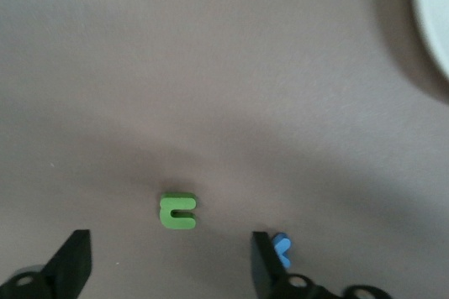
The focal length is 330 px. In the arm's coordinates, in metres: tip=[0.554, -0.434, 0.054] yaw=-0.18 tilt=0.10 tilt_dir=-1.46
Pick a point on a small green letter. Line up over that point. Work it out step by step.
Small green letter: pixel (174, 202)
Going straight down, the gripper lands at: (173, 208)
Error right in the picture ≈ 0.001 m
Error up in the picture ≈ 0.004 m
Picture right, in the arm's axes = (cos(yaw), sin(yaw)) = (cos(-0.18), sin(-0.18)) = (0.984, -0.179)
Picture up, in the arm's axes = (-sin(yaw), cos(yaw)) = (0.179, 0.984)
Move = error right × picture right + error up × picture up = 0.001 × (0.984, -0.179) + 0.004 × (0.179, 0.984) = (0.002, 0.004) m
Goal = tip + move = (0.554, -0.434) + (0.002, 0.004) = (0.556, -0.430) m
Distance to move = √(0.002² + 0.004²) = 0.004 m
Lined up before moving (within 0.02 m)? 0.004 < 0.02, so yes
